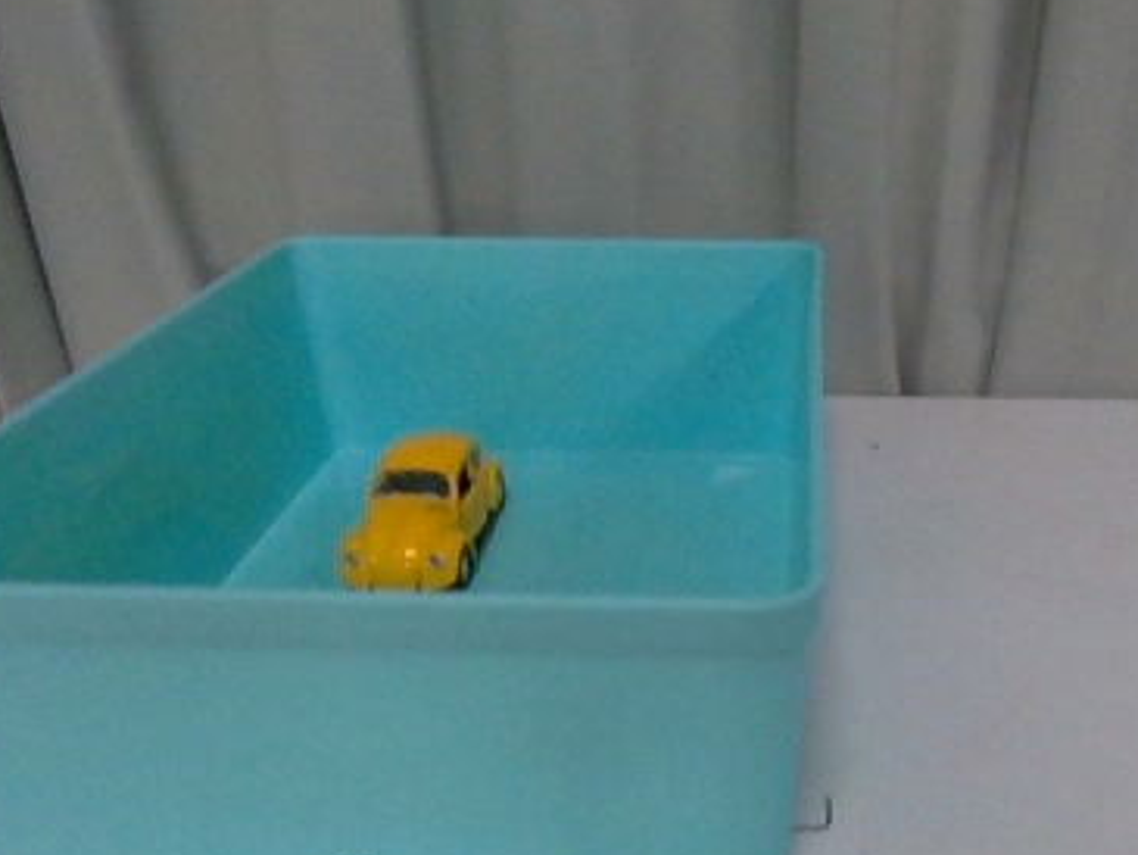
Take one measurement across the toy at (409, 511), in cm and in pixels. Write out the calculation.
Real size ~ 4.8 cm
Endpoints: (368, 494), (481, 541)
Apparent size = sqrt((481 - 368)**2 + (541 - 494)**2) = 122 px
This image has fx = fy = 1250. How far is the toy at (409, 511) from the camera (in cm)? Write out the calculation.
Depth = focal length * real size / apparent size = 1250 * 4.8 / 122 = 49.2 cm
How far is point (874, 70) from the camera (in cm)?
55.4
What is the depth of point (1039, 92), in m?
0.56
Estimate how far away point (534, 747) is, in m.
0.31
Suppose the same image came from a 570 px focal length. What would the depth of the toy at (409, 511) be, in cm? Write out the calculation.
Depth = focal length * real size / apparent size = 570 * 4.8 / 122 = 22.4 cm
